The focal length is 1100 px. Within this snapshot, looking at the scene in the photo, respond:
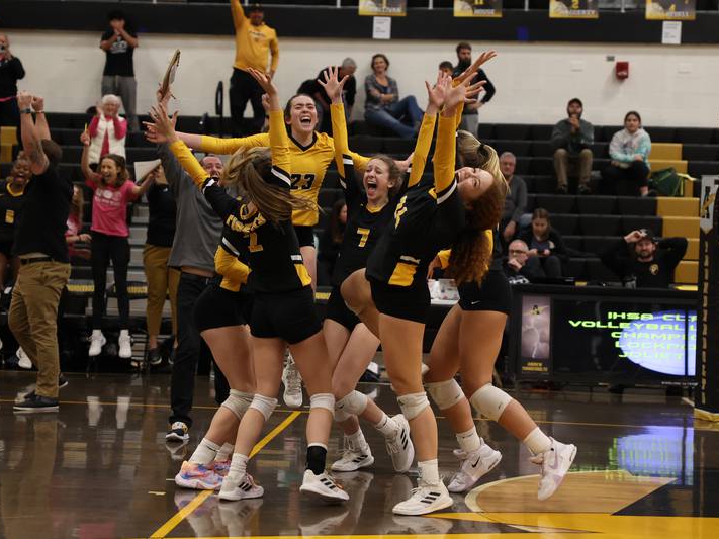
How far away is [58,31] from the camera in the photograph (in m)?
18.6

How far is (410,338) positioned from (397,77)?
1299 cm

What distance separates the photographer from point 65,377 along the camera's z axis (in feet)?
37.3

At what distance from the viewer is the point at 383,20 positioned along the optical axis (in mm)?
18215

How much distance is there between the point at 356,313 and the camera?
661 cm

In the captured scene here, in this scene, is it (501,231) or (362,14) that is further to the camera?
(362,14)

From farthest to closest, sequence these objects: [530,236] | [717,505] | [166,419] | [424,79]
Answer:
[424,79]
[530,236]
[166,419]
[717,505]

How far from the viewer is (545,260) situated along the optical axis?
42.8 ft

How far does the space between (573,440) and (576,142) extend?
8.46 metres

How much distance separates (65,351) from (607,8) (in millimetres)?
10974

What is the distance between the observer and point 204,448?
6.30 m

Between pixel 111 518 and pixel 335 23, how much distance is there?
1381 cm

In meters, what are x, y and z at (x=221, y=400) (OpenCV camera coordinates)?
(-1.07, 1.02, 8.60)

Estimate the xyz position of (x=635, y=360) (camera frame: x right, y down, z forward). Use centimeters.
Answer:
(282, 93, 1125)

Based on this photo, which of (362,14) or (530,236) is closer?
(530,236)

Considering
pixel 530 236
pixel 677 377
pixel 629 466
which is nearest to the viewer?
pixel 629 466

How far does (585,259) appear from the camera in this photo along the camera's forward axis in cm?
1450

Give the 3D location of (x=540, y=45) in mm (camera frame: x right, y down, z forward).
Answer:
(2994, -3714, 18207)

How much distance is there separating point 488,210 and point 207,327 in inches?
70.7

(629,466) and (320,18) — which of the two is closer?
(629,466)

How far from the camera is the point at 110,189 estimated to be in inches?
465

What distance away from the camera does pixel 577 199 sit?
15697mm

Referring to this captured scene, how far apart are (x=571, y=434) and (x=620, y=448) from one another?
63cm
